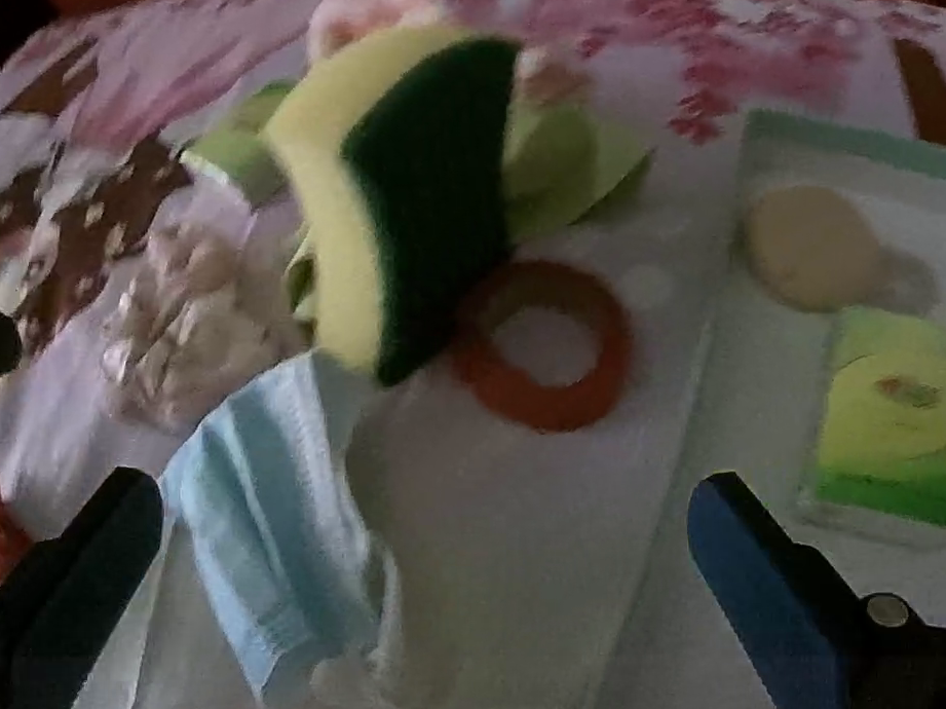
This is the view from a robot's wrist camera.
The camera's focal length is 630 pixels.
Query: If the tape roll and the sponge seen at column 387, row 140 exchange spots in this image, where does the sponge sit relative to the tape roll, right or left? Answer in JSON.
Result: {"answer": "right"}
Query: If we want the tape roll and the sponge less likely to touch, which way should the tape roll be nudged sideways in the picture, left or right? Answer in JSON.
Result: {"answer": "right"}
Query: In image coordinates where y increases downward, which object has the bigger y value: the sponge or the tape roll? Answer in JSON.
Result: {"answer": "the tape roll"}
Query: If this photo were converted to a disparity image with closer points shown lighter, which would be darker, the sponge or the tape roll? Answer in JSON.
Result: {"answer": "the tape roll"}
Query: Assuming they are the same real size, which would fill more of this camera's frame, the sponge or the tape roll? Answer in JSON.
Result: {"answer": "the sponge"}
